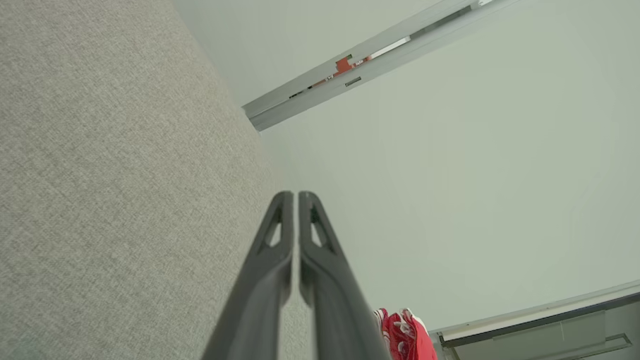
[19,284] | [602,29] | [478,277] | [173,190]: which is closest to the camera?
[19,284]

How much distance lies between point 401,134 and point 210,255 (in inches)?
24.81

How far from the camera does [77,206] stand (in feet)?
0.568

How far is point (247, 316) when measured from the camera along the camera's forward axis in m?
0.063

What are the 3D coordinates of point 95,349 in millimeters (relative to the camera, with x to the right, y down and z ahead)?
(-111, 85, 157)

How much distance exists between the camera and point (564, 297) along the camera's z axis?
43.14 inches

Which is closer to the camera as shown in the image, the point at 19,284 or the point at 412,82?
the point at 19,284

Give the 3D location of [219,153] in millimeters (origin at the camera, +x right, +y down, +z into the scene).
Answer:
(-98, -26, 328)

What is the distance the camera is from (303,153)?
0.832m

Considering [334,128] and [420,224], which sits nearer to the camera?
[334,128]

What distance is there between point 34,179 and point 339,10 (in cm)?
62.8

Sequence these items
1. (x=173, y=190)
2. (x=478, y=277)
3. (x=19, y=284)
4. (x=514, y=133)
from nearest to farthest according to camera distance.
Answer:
(x=19, y=284) → (x=173, y=190) → (x=514, y=133) → (x=478, y=277)

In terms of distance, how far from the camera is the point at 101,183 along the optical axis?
7.55 inches

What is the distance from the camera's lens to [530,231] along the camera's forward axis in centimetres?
95.7

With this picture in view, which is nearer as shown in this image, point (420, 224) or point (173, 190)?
point (173, 190)

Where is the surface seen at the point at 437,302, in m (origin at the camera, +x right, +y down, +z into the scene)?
(0.374, 0.389, 1.122)

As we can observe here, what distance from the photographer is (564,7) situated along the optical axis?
0.663 metres

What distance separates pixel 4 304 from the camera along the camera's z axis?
12.9 centimetres

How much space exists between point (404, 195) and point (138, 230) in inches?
30.09

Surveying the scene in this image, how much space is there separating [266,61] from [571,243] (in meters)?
0.936

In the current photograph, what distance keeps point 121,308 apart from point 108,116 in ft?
0.404

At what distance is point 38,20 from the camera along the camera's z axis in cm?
19.0

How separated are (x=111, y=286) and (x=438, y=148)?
2.512 ft
